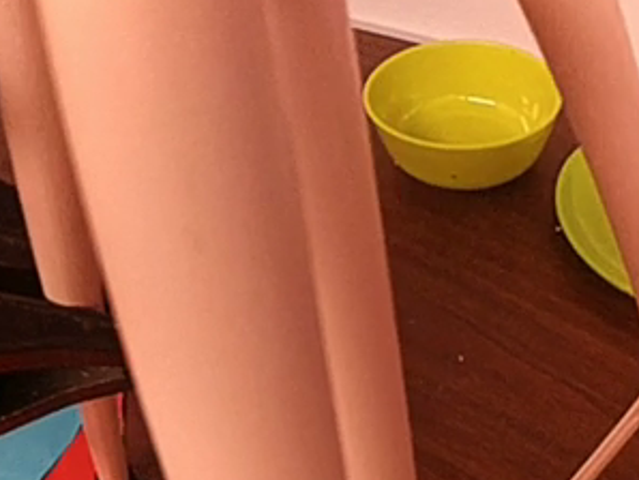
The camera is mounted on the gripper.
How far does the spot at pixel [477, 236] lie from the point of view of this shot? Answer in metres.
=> It's 0.394 metres away.
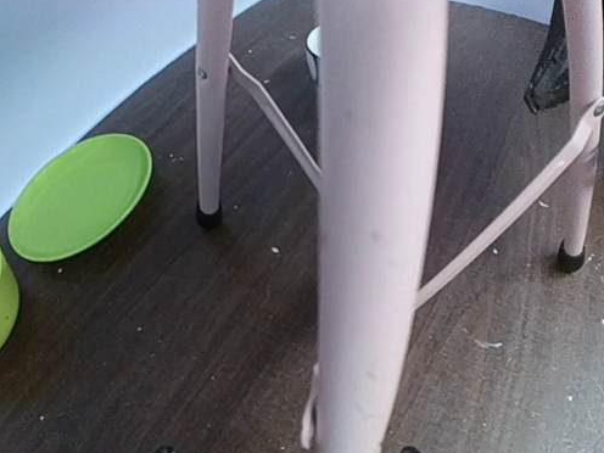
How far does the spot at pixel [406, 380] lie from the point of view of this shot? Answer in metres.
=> It's 0.212 metres away.
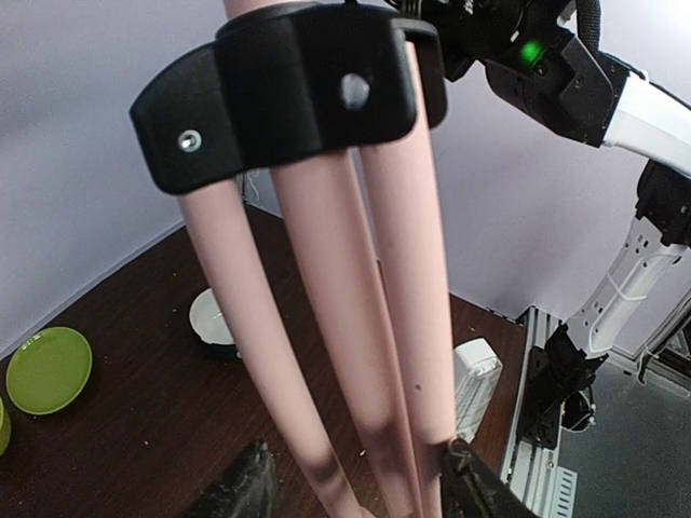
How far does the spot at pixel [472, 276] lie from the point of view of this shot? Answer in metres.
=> It's 0.723 metres away.
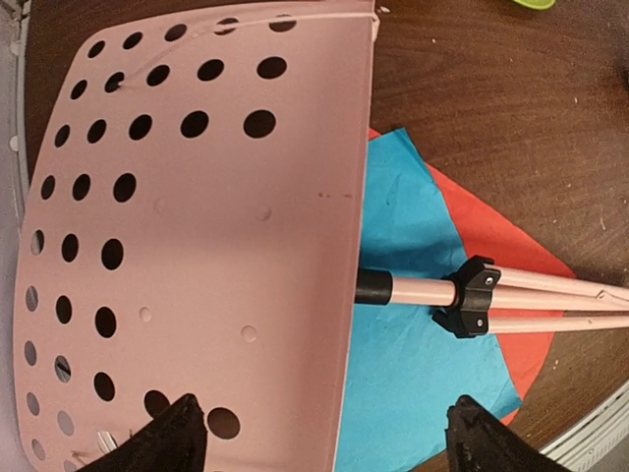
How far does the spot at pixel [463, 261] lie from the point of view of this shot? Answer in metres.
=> It's 0.271 metres away.
